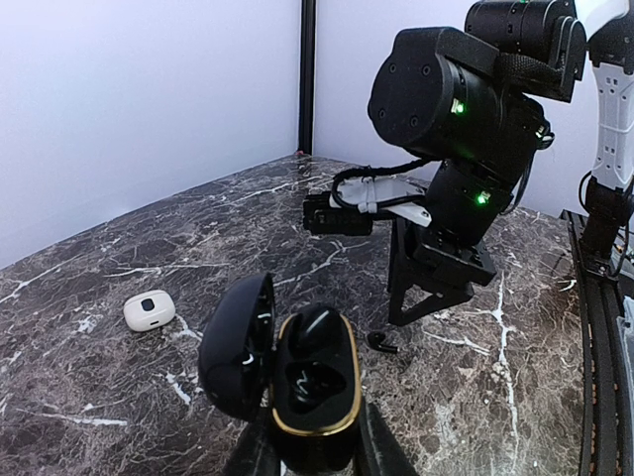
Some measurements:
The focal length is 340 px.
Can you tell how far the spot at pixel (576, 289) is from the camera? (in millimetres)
370
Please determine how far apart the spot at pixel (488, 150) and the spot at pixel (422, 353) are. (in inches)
7.7
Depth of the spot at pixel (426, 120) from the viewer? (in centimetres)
14.9
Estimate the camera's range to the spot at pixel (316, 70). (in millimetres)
885
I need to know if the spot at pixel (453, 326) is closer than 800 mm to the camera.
yes
